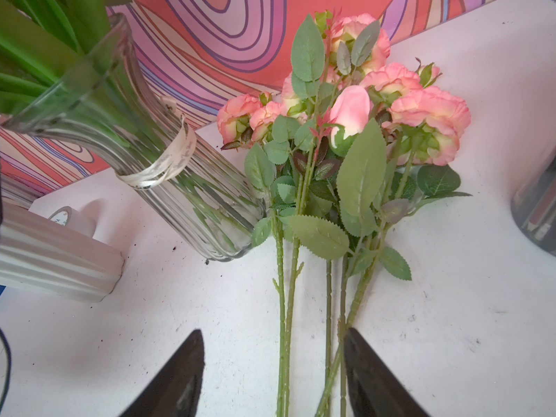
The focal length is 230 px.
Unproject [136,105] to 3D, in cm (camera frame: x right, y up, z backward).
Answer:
(-9.8, 6.6, -15.9)

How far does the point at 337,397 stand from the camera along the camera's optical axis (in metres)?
0.189

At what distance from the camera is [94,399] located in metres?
0.272

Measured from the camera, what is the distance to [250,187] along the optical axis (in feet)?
0.883

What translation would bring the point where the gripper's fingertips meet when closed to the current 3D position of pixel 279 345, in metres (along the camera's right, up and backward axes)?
(0.002, -0.072, -0.129)

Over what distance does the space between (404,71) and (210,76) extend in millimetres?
340

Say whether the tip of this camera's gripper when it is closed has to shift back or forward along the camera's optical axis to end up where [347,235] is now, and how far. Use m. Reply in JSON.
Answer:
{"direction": "forward", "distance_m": 0.109}

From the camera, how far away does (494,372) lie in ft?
0.533

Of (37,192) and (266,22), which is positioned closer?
(266,22)

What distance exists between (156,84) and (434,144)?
1.569 ft

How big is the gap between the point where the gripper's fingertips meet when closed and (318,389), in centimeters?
14.0

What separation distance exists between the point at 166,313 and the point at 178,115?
0.226 meters

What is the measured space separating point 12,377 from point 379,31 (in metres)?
0.654

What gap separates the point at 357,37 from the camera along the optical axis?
0.244 metres

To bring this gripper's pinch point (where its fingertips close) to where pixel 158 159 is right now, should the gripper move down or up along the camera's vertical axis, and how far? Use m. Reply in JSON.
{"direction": "up", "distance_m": 0.086}

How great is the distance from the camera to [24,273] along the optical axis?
270mm

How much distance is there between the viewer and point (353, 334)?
87mm

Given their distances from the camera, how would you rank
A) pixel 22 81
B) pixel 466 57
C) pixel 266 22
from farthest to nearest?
pixel 266 22
pixel 466 57
pixel 22 81

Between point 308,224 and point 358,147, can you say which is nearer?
point 358,147

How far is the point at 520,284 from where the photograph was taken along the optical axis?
17.9cm

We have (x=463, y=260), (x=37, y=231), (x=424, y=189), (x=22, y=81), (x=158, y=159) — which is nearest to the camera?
(x=22, y=81)

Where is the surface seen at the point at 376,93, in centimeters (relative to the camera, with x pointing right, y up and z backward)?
(10.4, 11.4, -25.0)

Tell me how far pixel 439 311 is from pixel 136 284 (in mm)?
369

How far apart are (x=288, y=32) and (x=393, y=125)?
0.260 m

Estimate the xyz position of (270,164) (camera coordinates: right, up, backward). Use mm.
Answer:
(-9, 48, -277)

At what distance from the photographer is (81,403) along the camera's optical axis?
276 millimetres
